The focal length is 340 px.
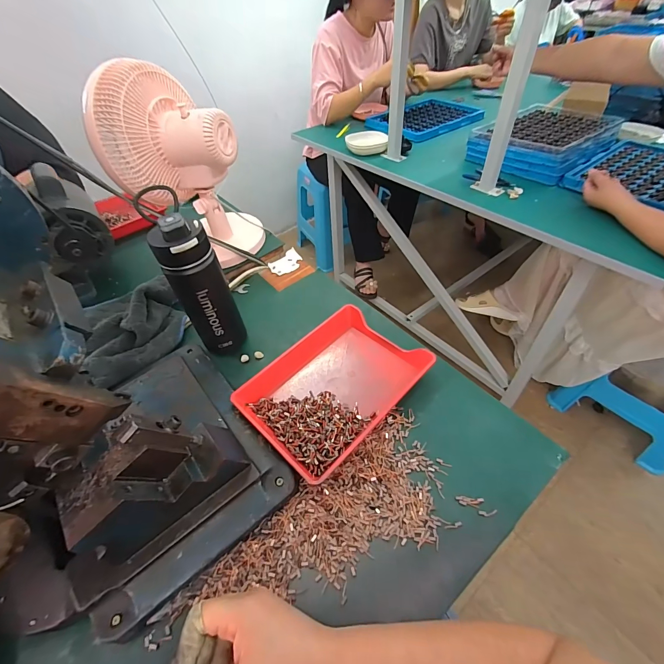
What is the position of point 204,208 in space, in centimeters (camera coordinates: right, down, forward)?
(-25.6, -24.7, 68.0)

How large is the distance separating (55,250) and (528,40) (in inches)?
38.12

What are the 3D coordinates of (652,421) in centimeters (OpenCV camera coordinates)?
(97.2, 27.1, 102.9)

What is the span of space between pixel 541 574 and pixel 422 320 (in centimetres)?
92.7

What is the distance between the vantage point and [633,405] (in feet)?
3.469

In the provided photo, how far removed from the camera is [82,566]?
13.21 inches

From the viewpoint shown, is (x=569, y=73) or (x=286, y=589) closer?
(x=286, y=589)

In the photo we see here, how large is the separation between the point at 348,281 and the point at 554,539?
4.098ft

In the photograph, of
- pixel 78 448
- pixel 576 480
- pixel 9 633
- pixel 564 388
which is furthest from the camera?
pixel 564 388

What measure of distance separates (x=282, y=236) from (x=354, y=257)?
2.667 feet

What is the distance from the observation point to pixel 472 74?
1566 mm

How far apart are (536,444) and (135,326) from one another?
0.607 meters

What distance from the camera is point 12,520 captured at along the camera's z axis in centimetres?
30.3

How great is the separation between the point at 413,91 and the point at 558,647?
148.7cm

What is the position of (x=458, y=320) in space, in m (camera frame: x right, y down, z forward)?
(0.449, -0.043, 1.206)

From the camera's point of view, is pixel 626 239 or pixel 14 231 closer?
pixel 14 231

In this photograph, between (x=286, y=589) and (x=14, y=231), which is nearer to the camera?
(x=14, y=231)

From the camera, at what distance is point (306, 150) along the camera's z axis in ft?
5.027

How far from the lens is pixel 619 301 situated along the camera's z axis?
929 mm

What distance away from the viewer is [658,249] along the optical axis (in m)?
0.677

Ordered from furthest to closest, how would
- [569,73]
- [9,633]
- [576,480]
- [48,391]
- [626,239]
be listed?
[576,480] > [569,73] > [626,239] > [9,633] > [48,391]

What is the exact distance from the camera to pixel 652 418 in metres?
1.026

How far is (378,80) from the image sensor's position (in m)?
1.129
